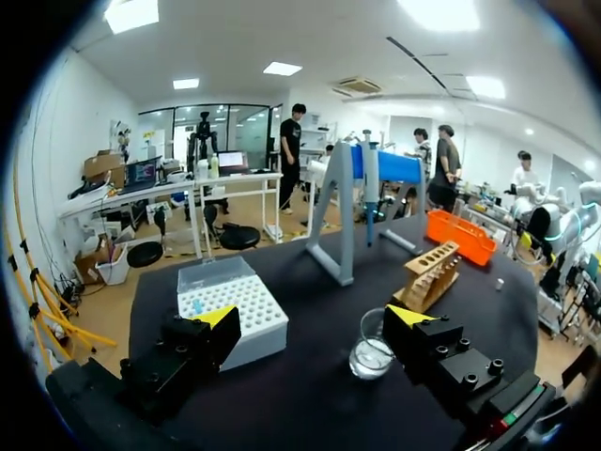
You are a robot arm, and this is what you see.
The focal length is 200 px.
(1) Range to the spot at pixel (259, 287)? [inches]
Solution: 10.7
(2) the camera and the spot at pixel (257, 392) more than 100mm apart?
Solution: Yep
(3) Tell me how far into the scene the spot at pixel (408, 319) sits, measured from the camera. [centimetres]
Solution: 7.8
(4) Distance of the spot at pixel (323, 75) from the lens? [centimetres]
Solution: 304.2
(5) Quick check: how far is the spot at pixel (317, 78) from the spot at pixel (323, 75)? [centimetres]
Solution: 24.7
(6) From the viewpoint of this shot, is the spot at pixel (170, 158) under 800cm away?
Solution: Yep
